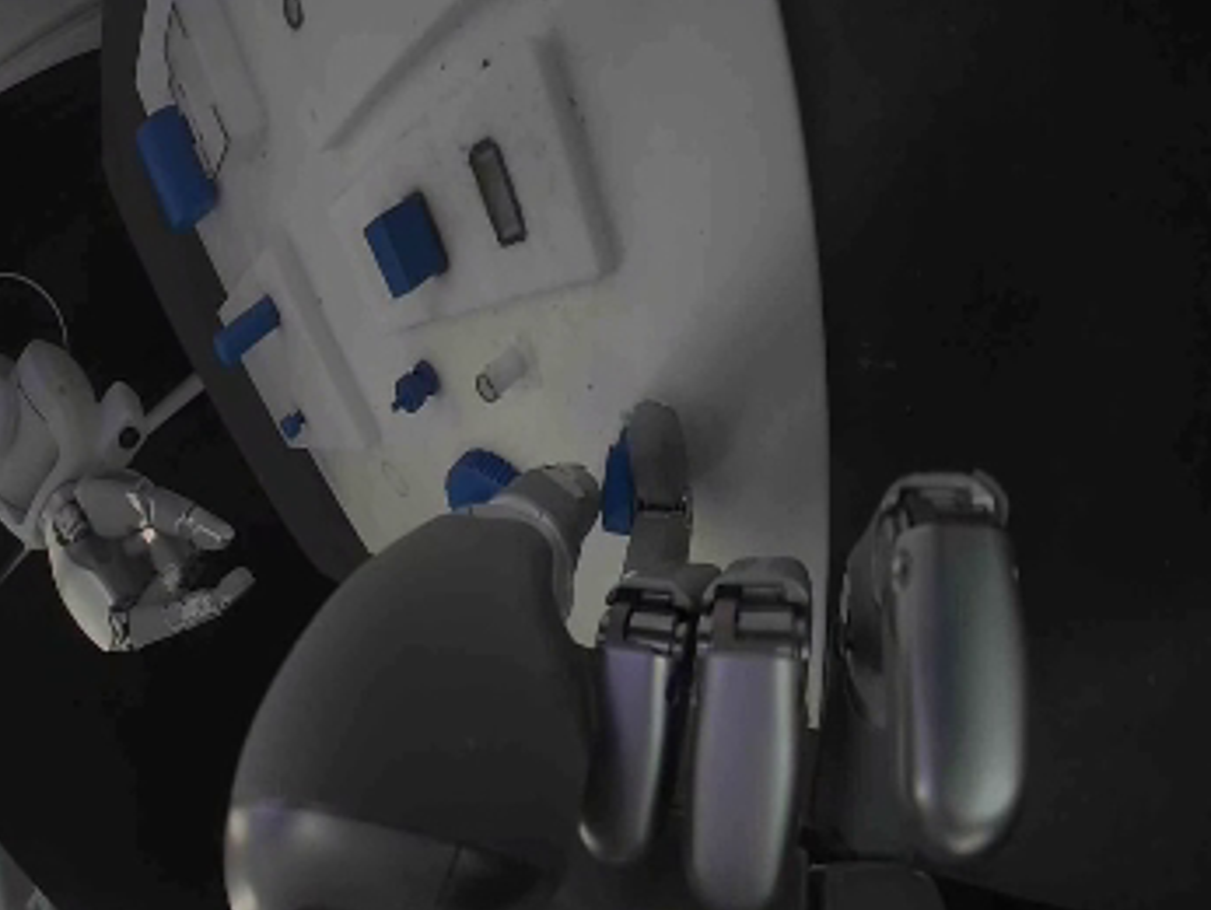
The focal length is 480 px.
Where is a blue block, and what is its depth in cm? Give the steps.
Location: (407, 243)
Edge pixels: (392, 211), (422, 282)
Span in pixels = √((422 − 392)² + (282 − 211)²) = 77 px
Physical span ≈ 2.1 cm
Distance from the camera = focal length × physical span / span in pixels = 480 × 2.1 / 77 = 13.1 cm
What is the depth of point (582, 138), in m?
0.104
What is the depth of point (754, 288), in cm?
10.3
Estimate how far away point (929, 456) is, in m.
0.101
